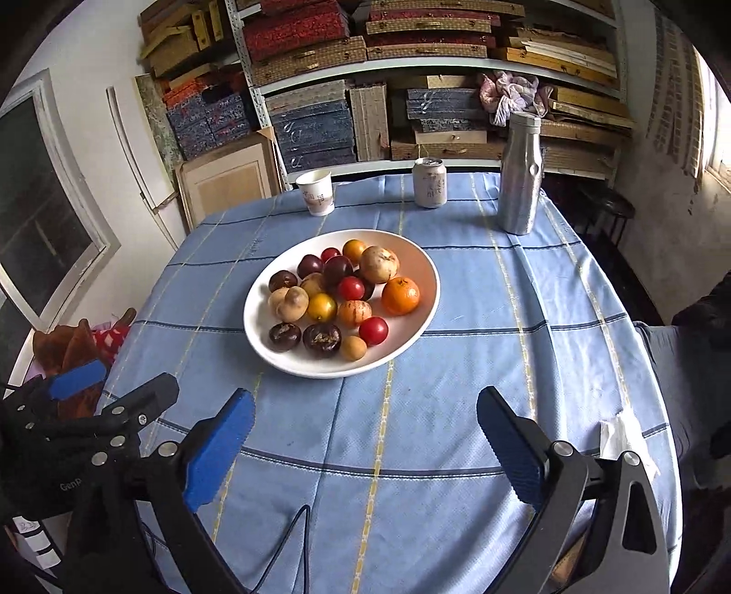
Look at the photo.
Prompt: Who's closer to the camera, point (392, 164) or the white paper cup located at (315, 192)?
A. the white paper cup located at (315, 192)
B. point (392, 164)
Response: A

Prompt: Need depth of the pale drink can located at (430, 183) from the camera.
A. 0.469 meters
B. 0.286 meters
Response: A

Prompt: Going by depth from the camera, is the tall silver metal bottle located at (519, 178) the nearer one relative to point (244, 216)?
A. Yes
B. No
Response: A

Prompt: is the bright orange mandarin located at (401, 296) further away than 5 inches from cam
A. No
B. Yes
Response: B

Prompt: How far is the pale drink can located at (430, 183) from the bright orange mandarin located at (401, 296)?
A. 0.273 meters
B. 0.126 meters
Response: A

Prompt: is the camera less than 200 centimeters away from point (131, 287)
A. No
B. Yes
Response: B

